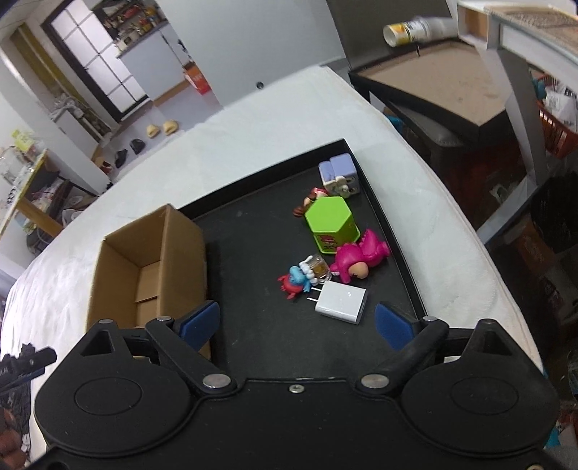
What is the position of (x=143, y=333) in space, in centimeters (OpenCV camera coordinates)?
(-5.4, 3.3, 7.9)

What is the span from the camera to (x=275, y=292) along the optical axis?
0.322 m

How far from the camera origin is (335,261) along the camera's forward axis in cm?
28.8

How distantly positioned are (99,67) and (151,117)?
1.170 m

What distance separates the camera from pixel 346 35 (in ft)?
1.830

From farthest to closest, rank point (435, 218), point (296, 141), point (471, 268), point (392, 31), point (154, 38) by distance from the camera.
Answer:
point (154, 38)
point (392, 31)
point (296, 141)
point (435, 218)
point (471, 268)

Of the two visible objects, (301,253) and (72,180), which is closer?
(301,253)

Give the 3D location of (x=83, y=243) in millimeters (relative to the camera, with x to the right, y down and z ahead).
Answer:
(-611, 11, 596)

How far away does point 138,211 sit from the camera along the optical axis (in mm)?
540

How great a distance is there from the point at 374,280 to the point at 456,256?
97mm

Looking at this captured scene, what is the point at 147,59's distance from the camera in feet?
6.024

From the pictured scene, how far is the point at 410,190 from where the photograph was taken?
0.320 meters

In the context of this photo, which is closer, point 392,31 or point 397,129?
point 397,129

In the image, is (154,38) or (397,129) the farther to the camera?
(154,38)

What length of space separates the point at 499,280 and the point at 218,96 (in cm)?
166.7

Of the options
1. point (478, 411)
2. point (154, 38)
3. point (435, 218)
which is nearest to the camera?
point (478, 411)

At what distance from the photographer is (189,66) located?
67.99 inches

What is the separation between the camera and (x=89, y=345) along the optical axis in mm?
64

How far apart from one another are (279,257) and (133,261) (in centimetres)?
25.4

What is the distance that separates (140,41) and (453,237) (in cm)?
282.1

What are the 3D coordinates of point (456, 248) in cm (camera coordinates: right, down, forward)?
(17.8, 0.9, 26.3)

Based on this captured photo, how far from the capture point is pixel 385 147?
0.372 metres

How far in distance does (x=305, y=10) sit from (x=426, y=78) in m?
1.137
